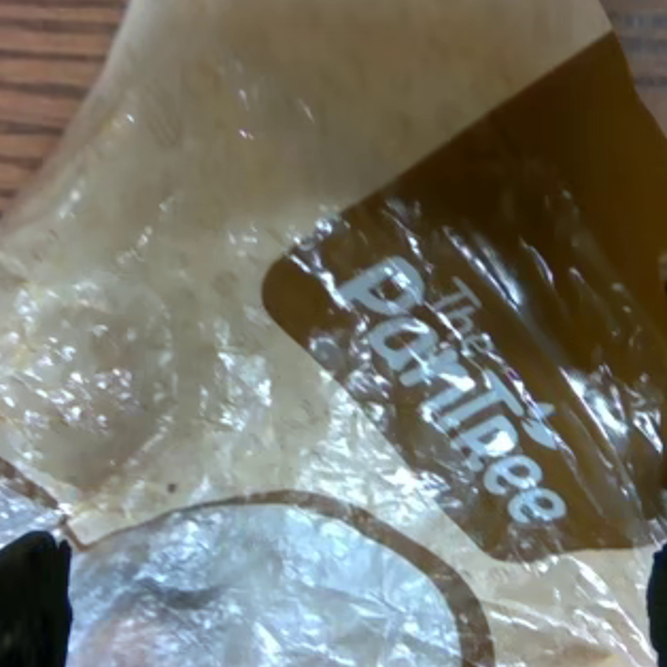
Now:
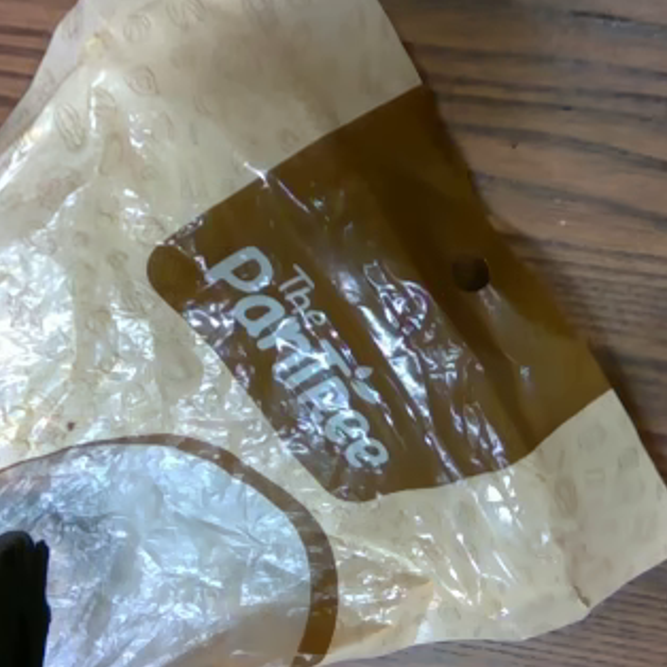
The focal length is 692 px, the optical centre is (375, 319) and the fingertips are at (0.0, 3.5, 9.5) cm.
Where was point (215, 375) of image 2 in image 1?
[345, 418]
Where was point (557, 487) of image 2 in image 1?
out of view
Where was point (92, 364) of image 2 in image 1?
[196, 413]
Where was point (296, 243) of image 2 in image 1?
[455, 250]
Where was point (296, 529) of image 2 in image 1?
[443, 596]
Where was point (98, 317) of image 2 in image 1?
[203, 356]
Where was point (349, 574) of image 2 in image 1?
[509, 647]
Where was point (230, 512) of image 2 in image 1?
[362, 578]
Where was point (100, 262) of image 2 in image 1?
[203, 287]
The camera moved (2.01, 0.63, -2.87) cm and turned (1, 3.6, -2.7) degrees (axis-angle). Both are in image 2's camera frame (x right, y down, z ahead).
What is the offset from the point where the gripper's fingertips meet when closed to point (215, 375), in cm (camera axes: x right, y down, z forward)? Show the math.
Same point in image 1: (345, 418)
Lens distortion: small
Corrected for the turn = (345, 418) rotated by (-1, -3.6, 2.7) degrees = (296, 428)
Disparity in x = 296 - 215 = 81 px
Pixels from centre = 296 - 375 = -79 px
Depth = (focal length * move right - pixels from centre * move ahead) / disparity = (692 * 2.01 - (-79) * (-2.87)) / 81 = (1390.92 - 226.73) / 81 = 1164.19 / 81 = 14.4 cm
Right of the camera = (x - centre x) * depth / focal length = (215 - 375) * 14.4 / 692 = -3.3 cm
Down from the camera = (y - centre y) * depth / focal length = (375 - 319) * 14.4 / 692 = 1.2 cm
Offset = (right, down, depth) - fingertips = (-3.3, 1.2, 14.4) - (0.0, 3.5, 9.5) = (-3.3, -2.3, 4.9) cm
Between the fingers? no
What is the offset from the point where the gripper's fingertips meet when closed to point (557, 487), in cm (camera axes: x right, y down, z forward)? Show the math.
Same point in image 1: out of view, so can't triangulate
Depth by eye ~ 13.8 cm
Right of the camera = (x - centre x) * depth / focal length = (557 - 375) * 13.8 / 692 = 3.6 cm
Down from the camera = (y - centre y) * depth / focal length = (487 - 319) * 13.8 / 692 = 3.4 cm
Offset = (right, down, depth) - fingertips = (3.6, 3.4, 13.8) - (0.0, 3.5, 9.5) = (3.6, -0.1, 4.3) cm
Between the fingers? no
